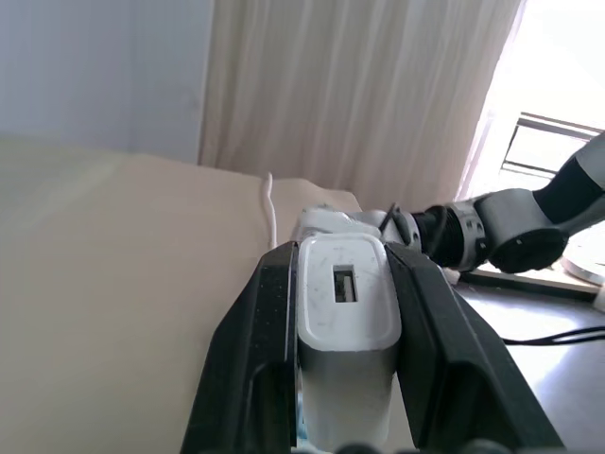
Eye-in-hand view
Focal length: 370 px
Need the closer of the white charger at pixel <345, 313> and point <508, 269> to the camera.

the white charger at pixel <345, 313>

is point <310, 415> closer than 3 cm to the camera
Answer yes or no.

no

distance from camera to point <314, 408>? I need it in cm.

8.3 cm

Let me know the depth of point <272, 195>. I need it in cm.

62.4 cm

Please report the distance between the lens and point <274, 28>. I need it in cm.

119.6 cm

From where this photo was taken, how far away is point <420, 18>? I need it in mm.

1223 mm

